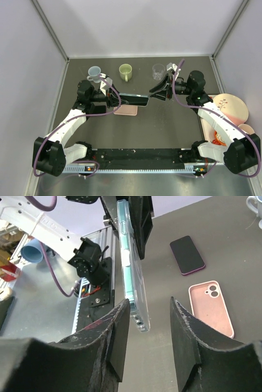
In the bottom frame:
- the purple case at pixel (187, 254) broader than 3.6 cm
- yes
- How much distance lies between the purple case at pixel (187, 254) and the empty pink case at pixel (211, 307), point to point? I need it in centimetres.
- ~18.6 cm
